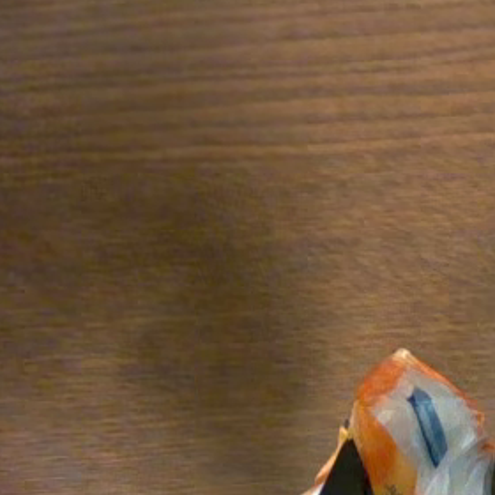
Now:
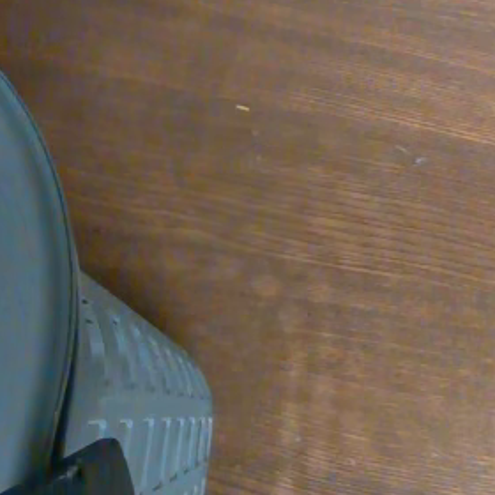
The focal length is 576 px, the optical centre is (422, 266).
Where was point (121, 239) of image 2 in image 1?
out of view
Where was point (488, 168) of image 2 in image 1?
out of view
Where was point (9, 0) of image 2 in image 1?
out of view
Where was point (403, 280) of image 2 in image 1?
out of view
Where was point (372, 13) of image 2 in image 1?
out of view
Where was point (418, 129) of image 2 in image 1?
out of view
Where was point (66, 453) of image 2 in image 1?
on the gripper
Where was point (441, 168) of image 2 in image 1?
out of view
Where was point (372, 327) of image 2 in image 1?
out of view
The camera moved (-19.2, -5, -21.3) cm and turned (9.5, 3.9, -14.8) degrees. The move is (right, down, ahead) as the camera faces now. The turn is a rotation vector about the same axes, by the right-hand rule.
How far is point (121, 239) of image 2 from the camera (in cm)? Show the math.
Same point in image 1: out of view, so can't triangulate
Estimated depth ≈ 37.0 cm
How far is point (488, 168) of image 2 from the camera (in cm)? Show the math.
Same point in image 1: out of view, so can't triangulate
Estimated depth ≈ 40.1 cm
